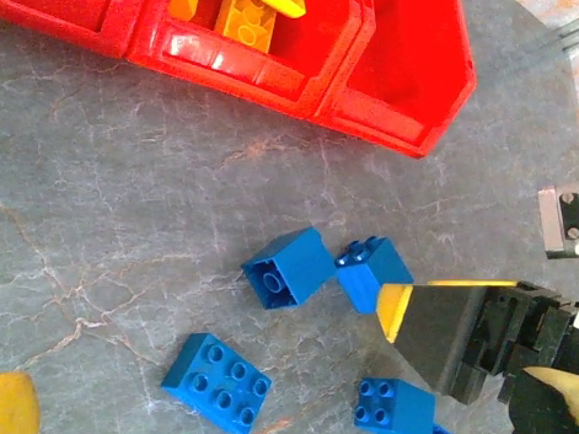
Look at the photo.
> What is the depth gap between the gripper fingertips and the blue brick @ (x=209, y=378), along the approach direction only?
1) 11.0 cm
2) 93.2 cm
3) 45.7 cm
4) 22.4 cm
1) 11.0 cm
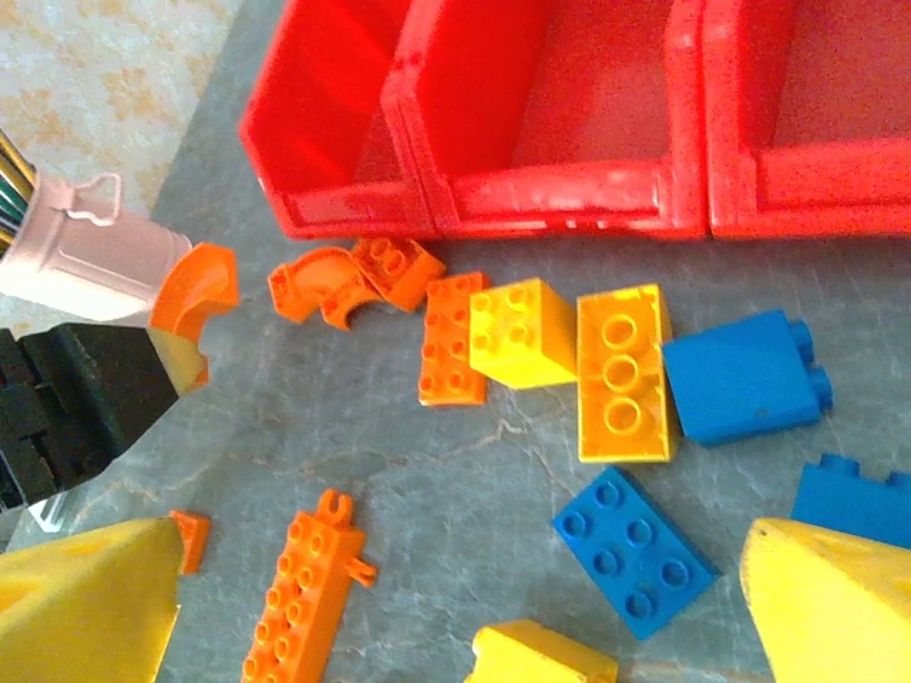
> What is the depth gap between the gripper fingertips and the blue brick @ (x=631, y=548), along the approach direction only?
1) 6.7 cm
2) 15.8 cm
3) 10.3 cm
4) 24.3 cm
1) 6.7 cm
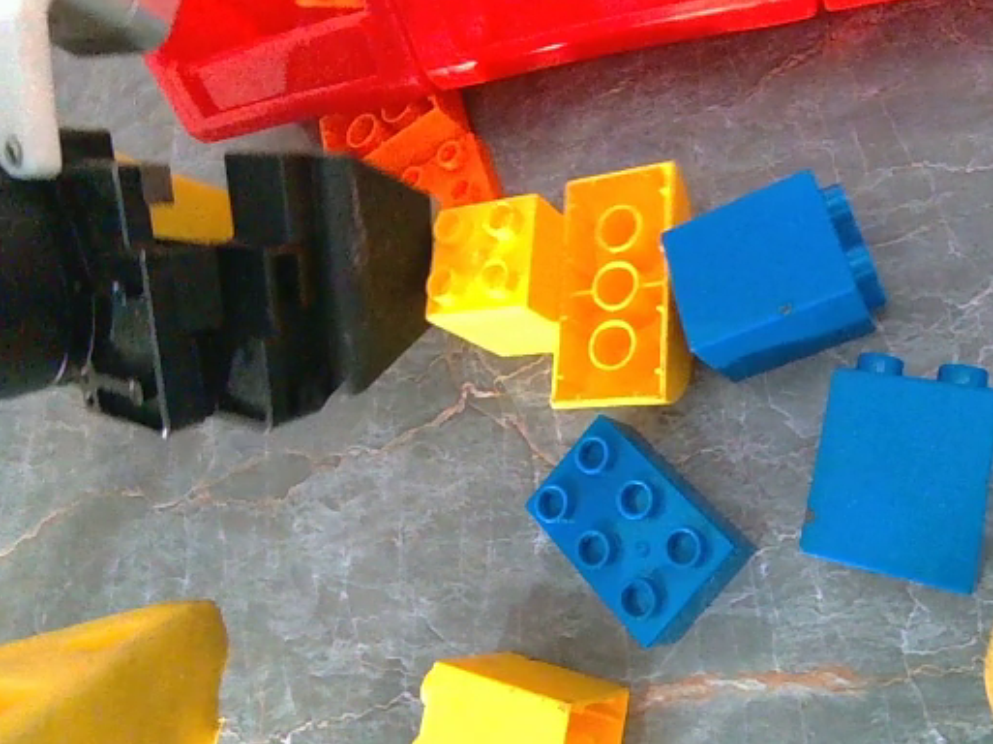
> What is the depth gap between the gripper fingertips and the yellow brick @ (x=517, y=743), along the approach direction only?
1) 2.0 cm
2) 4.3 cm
2) 4.3 cm
